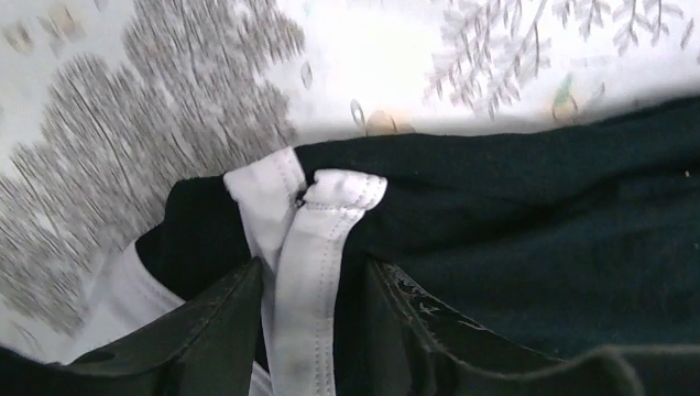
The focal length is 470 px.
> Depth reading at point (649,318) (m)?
Roughly 0.152 m
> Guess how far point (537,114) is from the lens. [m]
Roughly 0.154 m
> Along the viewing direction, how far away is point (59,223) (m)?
Roughly 0.143 m
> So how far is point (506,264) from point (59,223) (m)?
Roughly 0.139 m
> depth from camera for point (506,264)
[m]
Roughly 0.145 m
